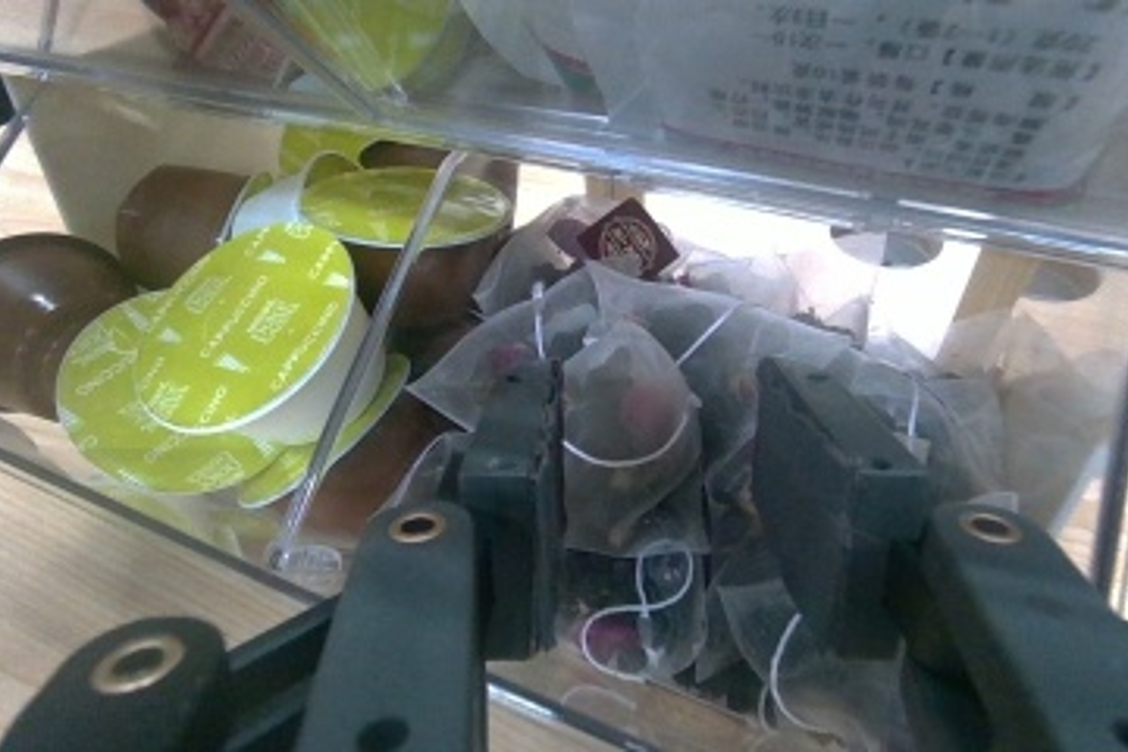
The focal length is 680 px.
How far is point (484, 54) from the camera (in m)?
0.108
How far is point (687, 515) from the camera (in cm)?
14.3
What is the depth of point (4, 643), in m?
0.197
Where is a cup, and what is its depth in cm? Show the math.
Pixel: (173, 214)
Edge pixels: (125, 265), (219, 172)
Size in the image = √((219 - 125)² + (265 - 172)²) = 132 px
Real size ≈ 3.7 cm
Depth = focal length · real size / size in the image = 680 · 3.7 / 132 = 19.1 cm
